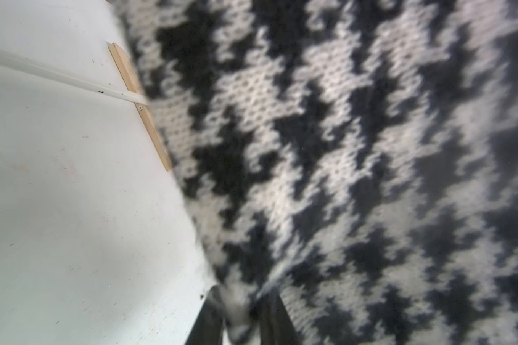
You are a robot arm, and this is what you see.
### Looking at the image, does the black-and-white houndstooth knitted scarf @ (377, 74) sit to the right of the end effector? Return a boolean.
true

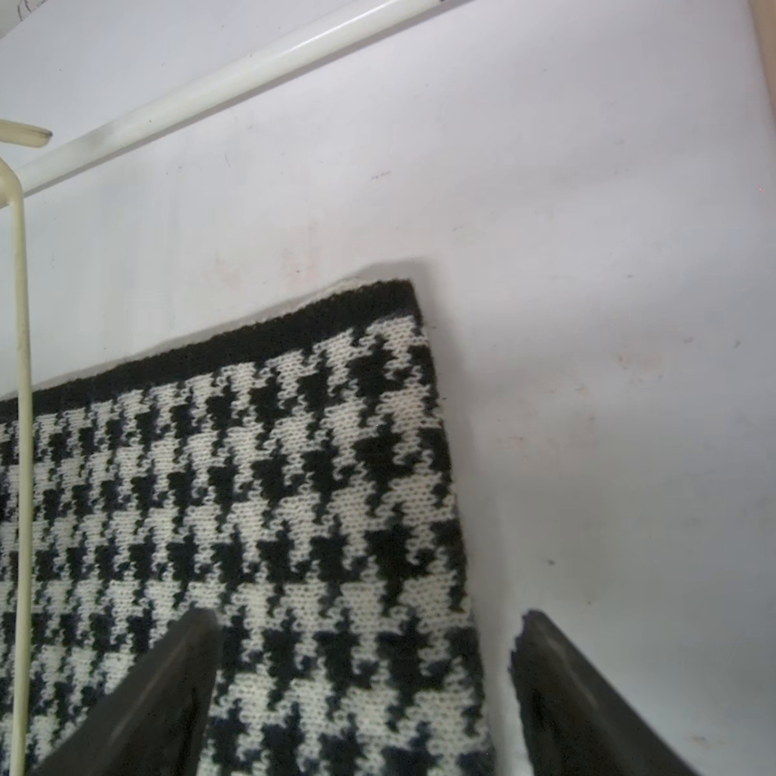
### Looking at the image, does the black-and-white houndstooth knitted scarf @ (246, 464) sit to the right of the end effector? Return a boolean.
false

